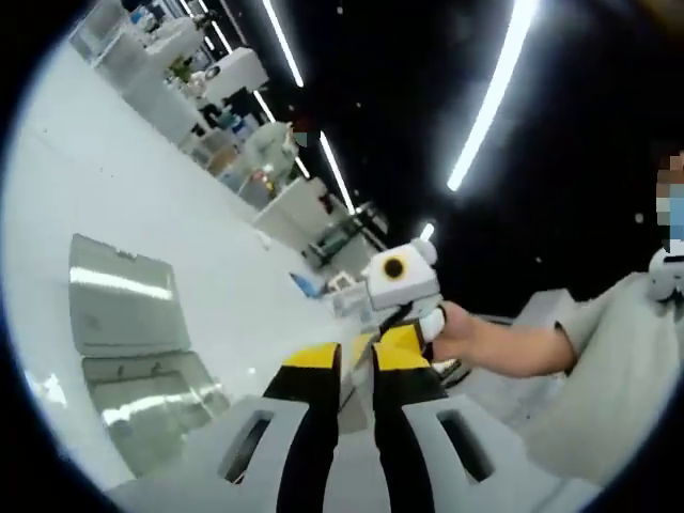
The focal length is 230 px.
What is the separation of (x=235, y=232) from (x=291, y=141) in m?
1.025

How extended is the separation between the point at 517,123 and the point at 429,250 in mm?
2332

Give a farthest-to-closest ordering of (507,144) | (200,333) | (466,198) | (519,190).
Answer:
(466,198), (519,190), (507,144), (200,333)

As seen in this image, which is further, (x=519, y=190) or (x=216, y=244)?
(x=519, y=190)

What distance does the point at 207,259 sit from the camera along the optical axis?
492 millimetres

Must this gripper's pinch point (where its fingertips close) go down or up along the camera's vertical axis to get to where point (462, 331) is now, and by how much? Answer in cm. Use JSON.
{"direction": "down", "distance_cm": 6.3}

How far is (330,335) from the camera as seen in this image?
894mm

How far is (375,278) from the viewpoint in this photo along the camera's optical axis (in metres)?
0.261

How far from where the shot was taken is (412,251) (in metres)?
0.248

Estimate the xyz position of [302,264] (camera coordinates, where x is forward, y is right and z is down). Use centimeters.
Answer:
(158.5, -33.9, 12.2)

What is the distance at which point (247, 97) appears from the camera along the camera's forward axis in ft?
9.162

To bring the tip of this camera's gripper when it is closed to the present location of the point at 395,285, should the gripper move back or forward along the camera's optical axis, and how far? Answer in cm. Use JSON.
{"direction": "forward", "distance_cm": 12.5}

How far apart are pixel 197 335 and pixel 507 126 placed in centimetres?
267.4

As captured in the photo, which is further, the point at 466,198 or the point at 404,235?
the point at 404,235

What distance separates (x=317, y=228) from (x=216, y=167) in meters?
1.920

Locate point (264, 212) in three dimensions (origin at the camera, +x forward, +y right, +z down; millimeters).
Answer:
(1132, -456, -185)

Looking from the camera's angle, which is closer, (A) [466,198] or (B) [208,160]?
(B) [208,160]

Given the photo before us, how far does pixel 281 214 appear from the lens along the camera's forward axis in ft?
4.130

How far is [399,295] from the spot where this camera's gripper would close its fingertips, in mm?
136

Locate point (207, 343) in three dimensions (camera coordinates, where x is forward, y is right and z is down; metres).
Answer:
(0.293, -0.234, 0.158)

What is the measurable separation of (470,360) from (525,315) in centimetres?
271.5

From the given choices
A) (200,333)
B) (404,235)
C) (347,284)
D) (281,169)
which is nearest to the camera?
(200,333)

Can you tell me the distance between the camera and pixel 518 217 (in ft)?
7.654

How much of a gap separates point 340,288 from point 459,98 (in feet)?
7.542

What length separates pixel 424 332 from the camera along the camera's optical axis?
0.168 meters

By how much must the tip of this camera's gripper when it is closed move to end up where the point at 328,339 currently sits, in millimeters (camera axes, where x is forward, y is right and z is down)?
(695, -83, 303)

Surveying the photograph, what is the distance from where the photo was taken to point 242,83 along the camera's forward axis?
10.675 ft
